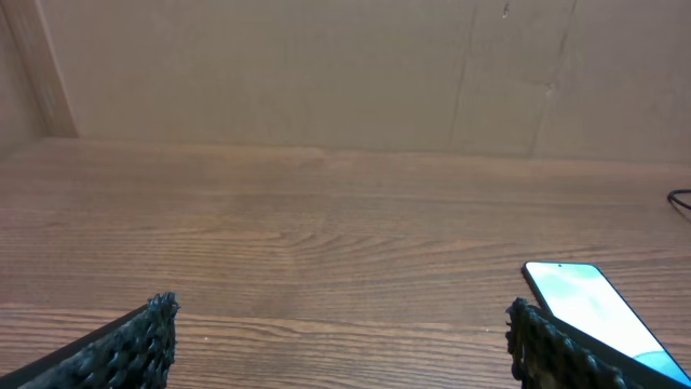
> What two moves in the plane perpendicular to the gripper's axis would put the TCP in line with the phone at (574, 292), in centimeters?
Shift 21.4 cm to the right and 15.2 cm down.
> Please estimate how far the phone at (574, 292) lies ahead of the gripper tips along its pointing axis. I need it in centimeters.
The phone at (574, 292): 18.2 cm.
